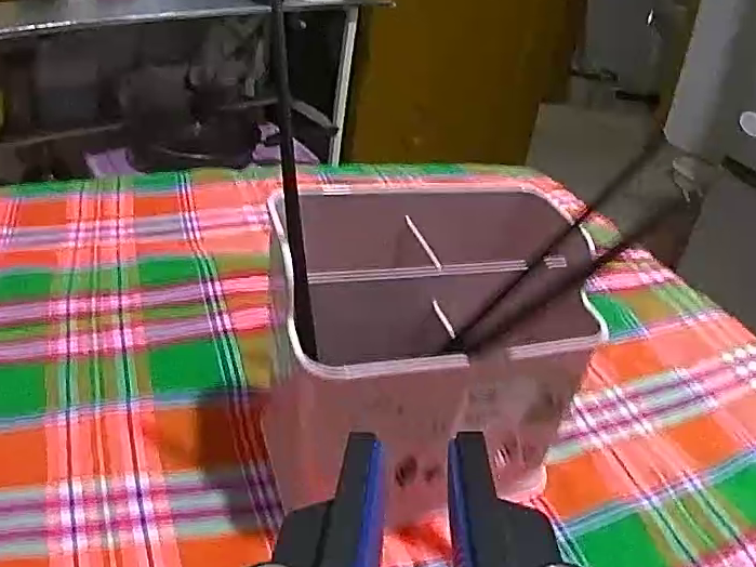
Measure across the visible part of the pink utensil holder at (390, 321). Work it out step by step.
Physical size ≈ 16.8 cm
Edges: (434, 186), (434, 513)
Size in pixels = 513 − 186 = 327 px
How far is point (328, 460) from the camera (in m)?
0.286
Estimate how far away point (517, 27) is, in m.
2.019
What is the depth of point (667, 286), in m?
0.558
